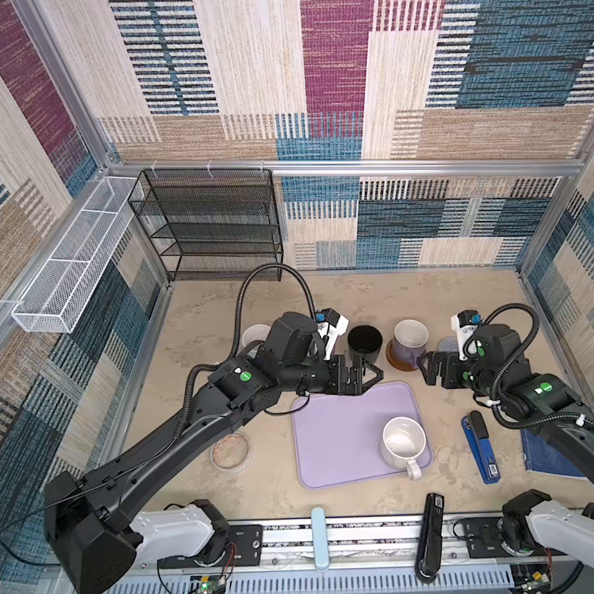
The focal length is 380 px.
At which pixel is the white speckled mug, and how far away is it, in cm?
(404, 438), 86.6 cm
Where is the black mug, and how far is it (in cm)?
(361, 335), 94.2 cm
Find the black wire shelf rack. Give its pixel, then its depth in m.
(204, 224), 1.114 m
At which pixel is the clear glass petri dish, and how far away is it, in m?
(231, 455), 0.864 m
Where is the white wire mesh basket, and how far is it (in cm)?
(55, 300), 71.2 cm
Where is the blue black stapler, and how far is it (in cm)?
(477, 434), 84.8 cm
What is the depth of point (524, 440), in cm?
87.3
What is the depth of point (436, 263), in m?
1.263
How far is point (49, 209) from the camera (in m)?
0.771
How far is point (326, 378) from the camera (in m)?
0.617
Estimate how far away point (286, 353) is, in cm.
54.1
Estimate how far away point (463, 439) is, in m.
0.891
